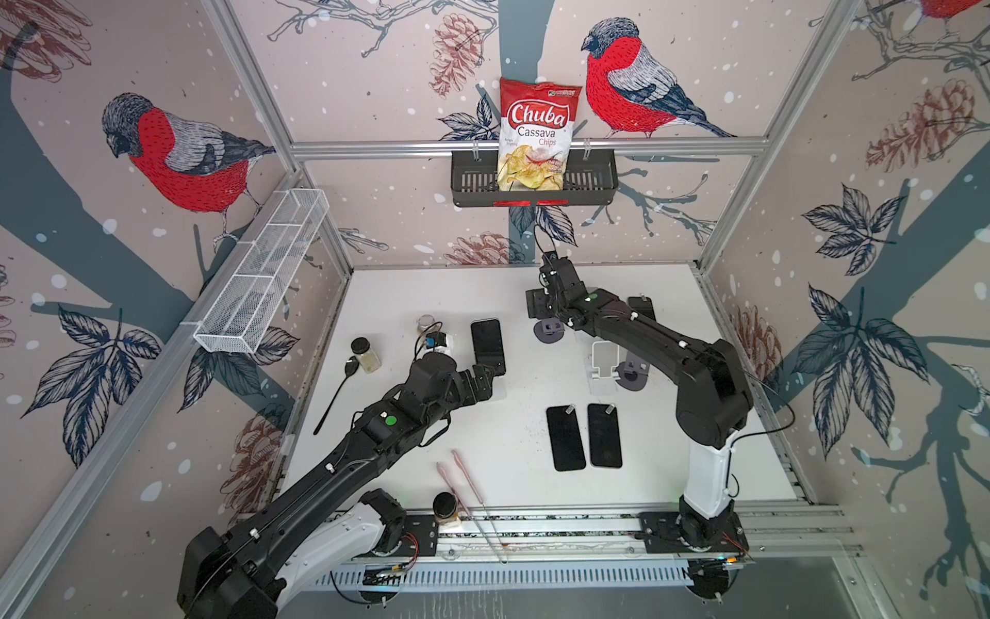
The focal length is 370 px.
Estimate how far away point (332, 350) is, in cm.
105.2
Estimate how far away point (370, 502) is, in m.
0.652
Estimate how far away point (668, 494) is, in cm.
79.0
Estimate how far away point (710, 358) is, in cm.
54.9
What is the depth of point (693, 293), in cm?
117.0
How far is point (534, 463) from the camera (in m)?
0.842
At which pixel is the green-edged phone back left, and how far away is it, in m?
(488, 340), 0.899 m
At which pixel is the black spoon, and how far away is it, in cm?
(351, 364), 99.4 cm
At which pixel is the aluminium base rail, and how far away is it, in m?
(600, 537), 0.758 m
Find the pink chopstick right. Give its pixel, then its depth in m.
(481, 505), 0.769 m
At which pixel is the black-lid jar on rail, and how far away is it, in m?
(445, 505), 0.694 m
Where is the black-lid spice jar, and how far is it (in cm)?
(368, 360), 94.3 cm
